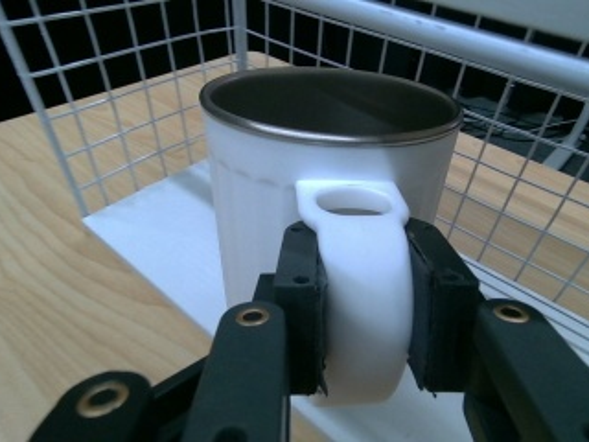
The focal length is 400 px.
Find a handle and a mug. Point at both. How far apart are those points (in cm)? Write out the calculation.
Handle: at (365, 310), depth ≈ 7.8 cm
Mug: at (350, 179), depth ≈ 9.8 cm
Offset across the image ≈ 2.7 cm
Depth offset = 9.8 - 7.8 = 2.0 cm
Distance = sqrt(offset across the image^2 + depth offset^2) = sqrt(2.7^2 + 2.0^2) = 3.4 cm
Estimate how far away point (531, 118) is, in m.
2.017
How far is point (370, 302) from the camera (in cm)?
7.8
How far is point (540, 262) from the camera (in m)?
0.300
